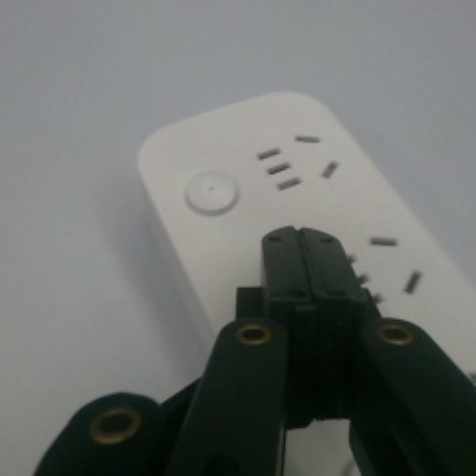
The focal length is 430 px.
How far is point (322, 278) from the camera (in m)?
0.077
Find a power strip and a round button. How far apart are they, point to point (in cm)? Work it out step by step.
Power strip: pixel (256, 167), depth ≈ 13.1 cm
Round button: pixel (213, 187), depth ≈ 12.5 cm
Offset in the image plane ≈ 1.4 cm
Depth offset = 13.1 − 12.5 = 0.6 cm
Distance = √(offset in the image plane² + depth offset²) = √(1.4² + 0.6²) = 1.5 cm
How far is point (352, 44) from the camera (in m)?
0.217
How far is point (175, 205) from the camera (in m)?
0.123
